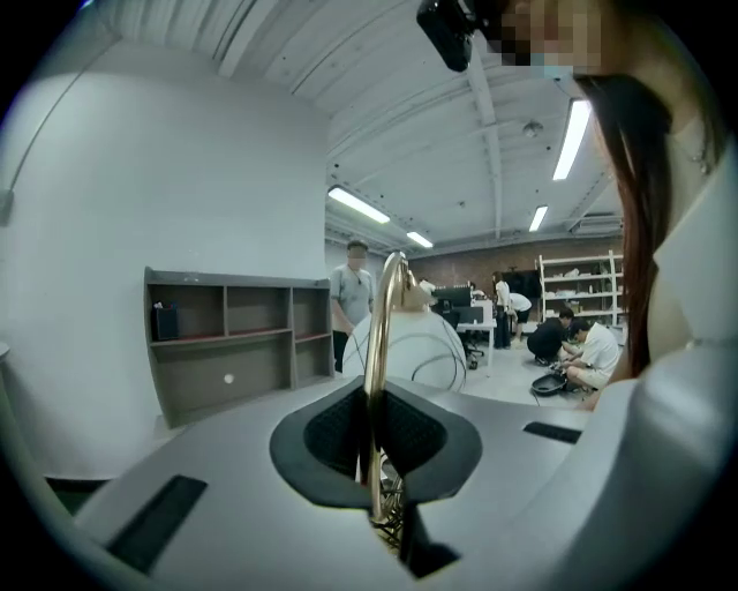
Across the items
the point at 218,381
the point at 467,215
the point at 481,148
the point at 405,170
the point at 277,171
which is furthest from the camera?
the point at 467,215

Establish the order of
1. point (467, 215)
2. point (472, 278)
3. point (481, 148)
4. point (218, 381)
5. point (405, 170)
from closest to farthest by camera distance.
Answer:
point (218, 381) → point (481, 148) → point (405, 170) → point (467, 215) → point (472, 278)

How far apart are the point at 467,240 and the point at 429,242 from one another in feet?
4.25

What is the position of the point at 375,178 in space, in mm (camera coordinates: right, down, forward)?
(96, -1642, 2177)

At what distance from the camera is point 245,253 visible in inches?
29.05

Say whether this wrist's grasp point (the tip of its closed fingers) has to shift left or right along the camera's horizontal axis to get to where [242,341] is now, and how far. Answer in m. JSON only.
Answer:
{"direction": "left", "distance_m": 0.601}

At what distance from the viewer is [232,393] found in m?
0.64

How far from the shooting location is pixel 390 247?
4721mm

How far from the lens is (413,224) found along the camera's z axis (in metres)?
3.65

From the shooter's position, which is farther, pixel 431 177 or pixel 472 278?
pixel 472 278

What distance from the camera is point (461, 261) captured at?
4453 millimetres

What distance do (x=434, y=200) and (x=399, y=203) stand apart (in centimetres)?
60.5

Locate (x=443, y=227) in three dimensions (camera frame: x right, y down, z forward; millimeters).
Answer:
(1758, -1580, 3758)

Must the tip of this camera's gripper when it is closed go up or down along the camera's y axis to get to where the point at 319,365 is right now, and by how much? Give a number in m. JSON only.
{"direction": "down", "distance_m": 0.399}

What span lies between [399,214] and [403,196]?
1.927 ft

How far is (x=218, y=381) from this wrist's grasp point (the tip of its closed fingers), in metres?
0.92

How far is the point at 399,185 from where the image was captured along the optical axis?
7.665ft

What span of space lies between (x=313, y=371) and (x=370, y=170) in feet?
7.85

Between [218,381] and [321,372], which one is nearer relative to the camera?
[218,381]

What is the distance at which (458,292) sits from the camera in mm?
2248

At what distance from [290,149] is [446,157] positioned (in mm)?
1830

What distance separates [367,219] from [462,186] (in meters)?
1.88

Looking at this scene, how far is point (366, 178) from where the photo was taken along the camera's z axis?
212.5 cm

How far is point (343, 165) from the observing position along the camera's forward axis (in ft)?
6.28

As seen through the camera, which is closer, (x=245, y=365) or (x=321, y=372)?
(x=245, y=365)

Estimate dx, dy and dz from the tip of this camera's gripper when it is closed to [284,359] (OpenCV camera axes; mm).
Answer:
(-468, 300, 757)

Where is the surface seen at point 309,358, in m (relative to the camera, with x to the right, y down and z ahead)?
(-0.361, 0.389, 1.003)
